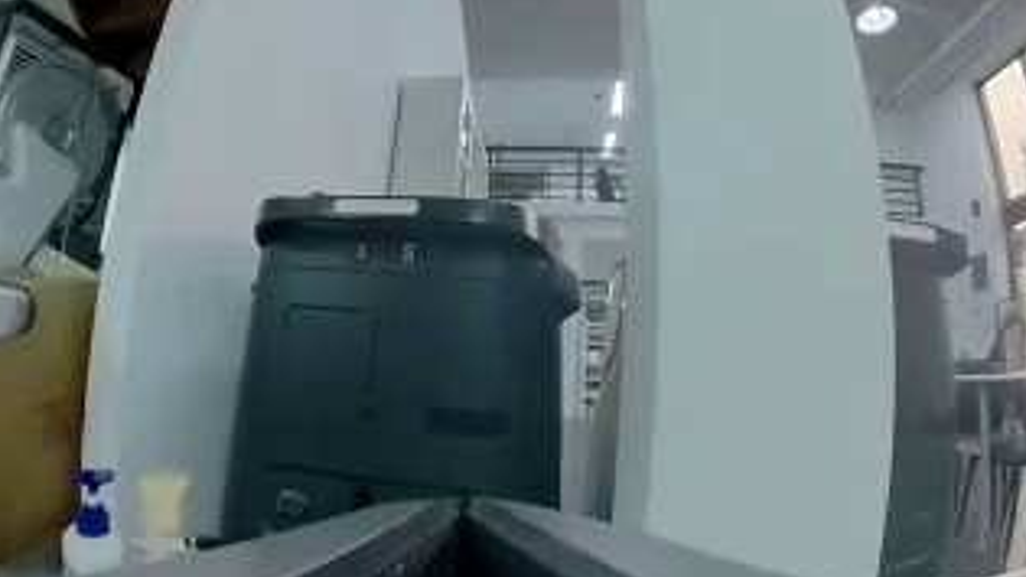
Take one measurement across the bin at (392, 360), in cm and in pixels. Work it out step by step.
Actual size: about 52.4 cm
Opposite edges: (246, 357), (560, 387)
Size in pixels = sqrt((560 - 246)^2 + (387 - 357)^2) = 315 px
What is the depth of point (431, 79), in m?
2.089
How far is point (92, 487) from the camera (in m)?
0.357
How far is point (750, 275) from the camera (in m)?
0.367
